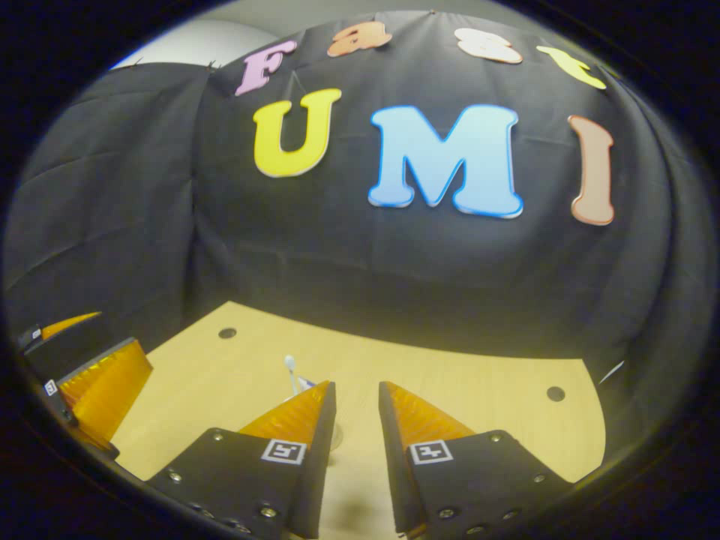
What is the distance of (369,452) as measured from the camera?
27.5 centimetres

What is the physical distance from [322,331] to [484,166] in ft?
1.865

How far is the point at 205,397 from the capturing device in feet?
1.130

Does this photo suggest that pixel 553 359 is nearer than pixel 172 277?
Yes

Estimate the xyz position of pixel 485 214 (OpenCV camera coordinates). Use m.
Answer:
(0.242, -0.126, 0.426)

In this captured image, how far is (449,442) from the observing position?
0.063 m

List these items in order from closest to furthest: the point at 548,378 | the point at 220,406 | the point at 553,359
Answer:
the point at 220,406, the point at 548,378, the point at 553,359

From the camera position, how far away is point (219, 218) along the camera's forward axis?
790 mm

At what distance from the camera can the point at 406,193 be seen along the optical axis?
19.42 inches

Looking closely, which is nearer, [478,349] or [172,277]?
[478,349]

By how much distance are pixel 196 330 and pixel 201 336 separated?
0.150 feet

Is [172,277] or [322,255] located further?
[172,277]

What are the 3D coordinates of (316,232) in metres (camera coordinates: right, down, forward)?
(-0.111, -0.113, 0.624)

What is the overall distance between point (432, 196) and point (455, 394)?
1.459 ft

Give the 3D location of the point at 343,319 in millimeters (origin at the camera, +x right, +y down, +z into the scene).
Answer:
(-42, 148, 649)

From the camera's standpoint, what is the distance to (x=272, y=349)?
20.52 inches

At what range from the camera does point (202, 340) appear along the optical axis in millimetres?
526

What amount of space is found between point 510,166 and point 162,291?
1.341 metres

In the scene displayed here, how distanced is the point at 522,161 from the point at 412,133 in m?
0.232

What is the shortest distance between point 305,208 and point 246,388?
50.7 cm

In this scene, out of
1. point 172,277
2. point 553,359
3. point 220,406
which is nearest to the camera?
point 220,406

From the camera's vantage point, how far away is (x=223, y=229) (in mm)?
793

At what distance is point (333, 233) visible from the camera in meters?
0.604
